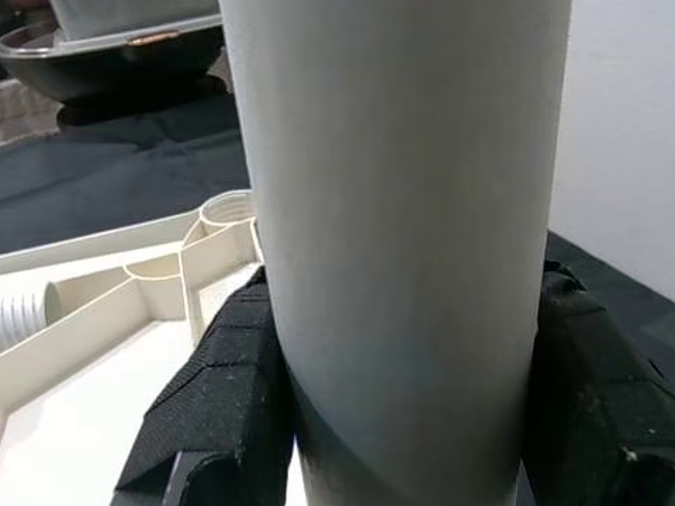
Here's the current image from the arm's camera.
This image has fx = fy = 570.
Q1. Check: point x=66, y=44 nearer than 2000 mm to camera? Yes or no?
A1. yes

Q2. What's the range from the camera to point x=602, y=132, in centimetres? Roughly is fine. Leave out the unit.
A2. 36

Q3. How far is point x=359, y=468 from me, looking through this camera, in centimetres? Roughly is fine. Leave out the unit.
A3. 7

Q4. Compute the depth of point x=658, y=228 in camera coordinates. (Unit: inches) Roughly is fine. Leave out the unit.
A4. 14

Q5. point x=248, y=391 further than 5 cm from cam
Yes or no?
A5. yes

